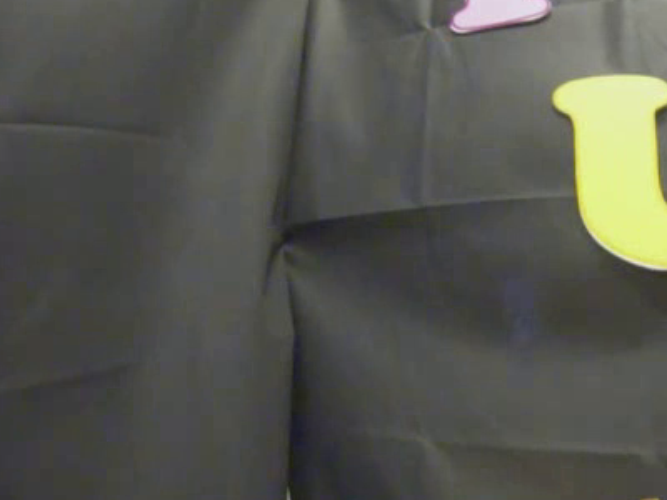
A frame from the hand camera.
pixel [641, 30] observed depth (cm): 69.8
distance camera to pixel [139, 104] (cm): 82.7
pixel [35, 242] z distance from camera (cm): 67.8
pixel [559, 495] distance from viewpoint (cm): 64.4
